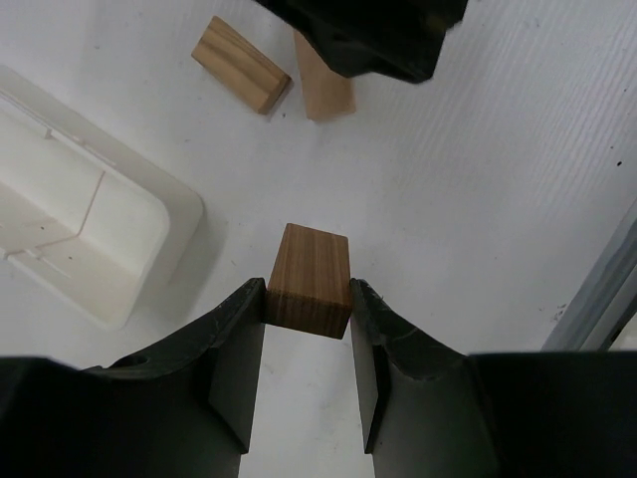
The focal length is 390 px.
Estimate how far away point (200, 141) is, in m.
0.27
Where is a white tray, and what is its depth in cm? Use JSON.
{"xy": [98, 224], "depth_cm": 30.2}
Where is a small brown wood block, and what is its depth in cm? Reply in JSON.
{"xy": [309, 288], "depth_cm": 13.8}
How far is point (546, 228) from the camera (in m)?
0.24
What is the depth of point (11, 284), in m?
0.34
